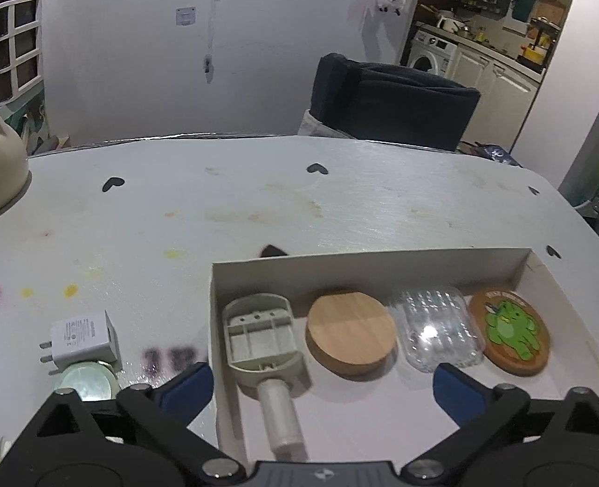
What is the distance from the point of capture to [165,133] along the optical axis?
3.387ft

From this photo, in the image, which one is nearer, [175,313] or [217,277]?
[217,277]

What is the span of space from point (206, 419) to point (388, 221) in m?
0.279

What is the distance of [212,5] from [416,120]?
25.81 inches

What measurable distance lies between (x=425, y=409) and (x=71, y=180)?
45.9 cm

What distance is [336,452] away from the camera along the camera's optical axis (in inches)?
7.41

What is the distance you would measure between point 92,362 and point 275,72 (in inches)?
38.95

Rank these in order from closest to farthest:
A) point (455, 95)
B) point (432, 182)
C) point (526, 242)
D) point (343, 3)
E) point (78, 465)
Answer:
point (78, 465) < point (526, 242) < point (432, 182) < point (455, 95) < point (343, 3)

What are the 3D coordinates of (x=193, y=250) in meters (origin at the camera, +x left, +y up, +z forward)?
(0.096, -0.005, 0.307)

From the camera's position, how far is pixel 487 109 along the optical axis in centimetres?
191.5

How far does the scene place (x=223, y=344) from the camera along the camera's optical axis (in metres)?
0.225

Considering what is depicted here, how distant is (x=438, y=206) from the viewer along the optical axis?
1.391ft

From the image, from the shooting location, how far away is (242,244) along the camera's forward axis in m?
0.322

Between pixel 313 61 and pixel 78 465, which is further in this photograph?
pixel 313 61

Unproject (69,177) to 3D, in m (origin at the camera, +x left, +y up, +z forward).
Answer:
(0.297, 0.094, 0.375)

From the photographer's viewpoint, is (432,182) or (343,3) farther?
(343,3)

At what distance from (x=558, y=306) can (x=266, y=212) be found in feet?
1.030

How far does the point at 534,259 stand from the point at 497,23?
2978 millimetres

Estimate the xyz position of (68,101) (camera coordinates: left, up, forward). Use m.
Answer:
(0.735, 0.474, 0.865)

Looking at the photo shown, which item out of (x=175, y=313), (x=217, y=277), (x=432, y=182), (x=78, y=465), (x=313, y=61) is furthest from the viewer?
(x=313, y=61)

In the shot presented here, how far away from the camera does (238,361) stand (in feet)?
0.676

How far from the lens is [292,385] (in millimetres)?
215

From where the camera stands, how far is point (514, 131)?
5.585 feet
